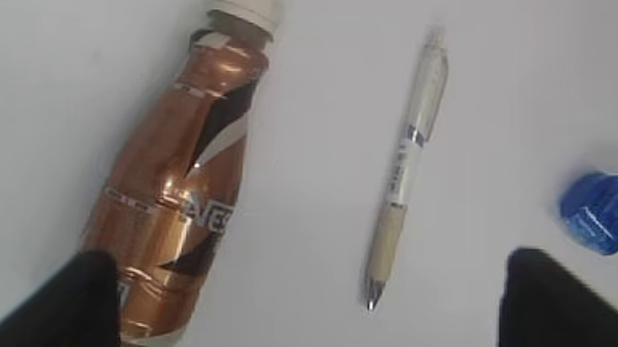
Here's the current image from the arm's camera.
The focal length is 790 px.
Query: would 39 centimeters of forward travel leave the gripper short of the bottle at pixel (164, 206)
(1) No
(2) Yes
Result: (1)
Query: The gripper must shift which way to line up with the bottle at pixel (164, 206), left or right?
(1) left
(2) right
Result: (1)
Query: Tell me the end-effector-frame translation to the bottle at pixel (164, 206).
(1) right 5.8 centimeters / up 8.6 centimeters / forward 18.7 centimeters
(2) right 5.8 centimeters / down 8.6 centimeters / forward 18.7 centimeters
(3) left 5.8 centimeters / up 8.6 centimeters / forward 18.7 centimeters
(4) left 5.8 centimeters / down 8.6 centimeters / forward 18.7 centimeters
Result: (4)
